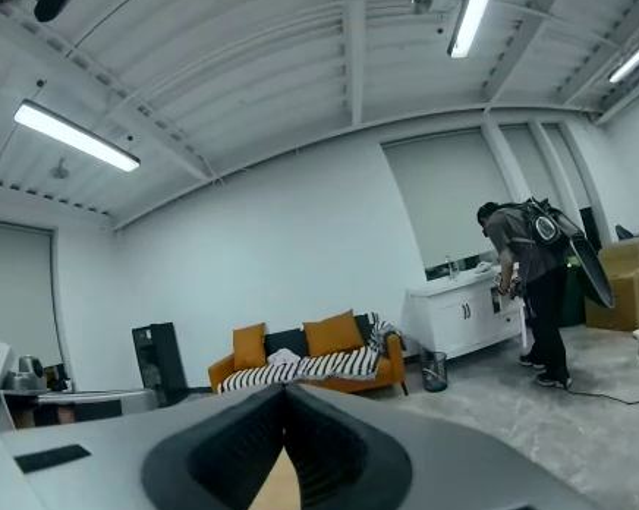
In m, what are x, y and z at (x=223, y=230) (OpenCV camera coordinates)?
(-1.157, -0.310, 2.525)

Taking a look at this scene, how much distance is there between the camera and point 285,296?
2.358 meters

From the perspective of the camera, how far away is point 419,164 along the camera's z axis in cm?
262.4

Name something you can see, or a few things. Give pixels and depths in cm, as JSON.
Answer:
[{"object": "white cabinet", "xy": [466, 317], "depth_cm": 174.3}]

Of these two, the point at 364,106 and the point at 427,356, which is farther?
the point at 364,106

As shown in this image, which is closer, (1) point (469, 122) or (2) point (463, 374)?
(2) point (463, 374)

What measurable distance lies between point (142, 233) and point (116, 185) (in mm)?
824

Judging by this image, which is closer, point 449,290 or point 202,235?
point 449,290

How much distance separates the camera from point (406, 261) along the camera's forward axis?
2.322 metres

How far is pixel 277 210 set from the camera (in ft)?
8.238

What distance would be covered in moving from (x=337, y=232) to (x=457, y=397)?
1.867 metres

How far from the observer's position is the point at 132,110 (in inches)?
51.94

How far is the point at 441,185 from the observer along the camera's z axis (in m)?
2.568

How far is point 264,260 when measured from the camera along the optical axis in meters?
2.434

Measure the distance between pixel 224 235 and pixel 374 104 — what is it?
237.1cm

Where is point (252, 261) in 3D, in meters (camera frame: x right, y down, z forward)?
(-0.758, 0.070, 2.441)

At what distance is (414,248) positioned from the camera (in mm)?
2338

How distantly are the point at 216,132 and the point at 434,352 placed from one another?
300.2 centimetres
